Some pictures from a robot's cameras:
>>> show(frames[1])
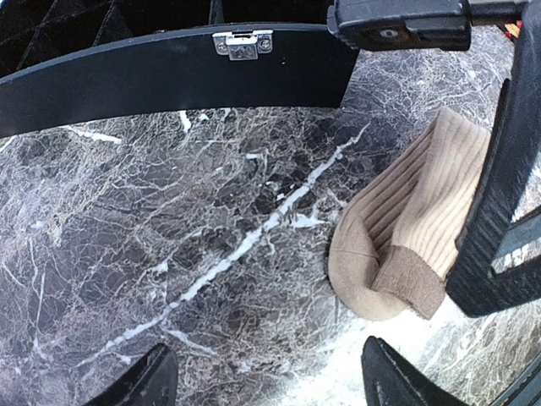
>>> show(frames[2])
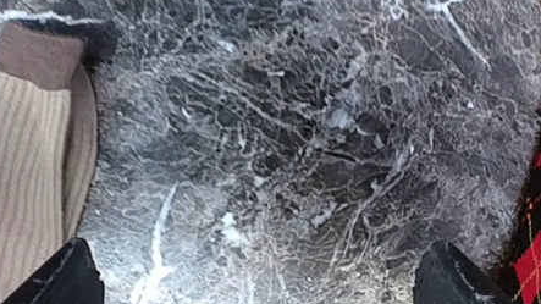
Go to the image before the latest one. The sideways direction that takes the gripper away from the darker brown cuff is left.
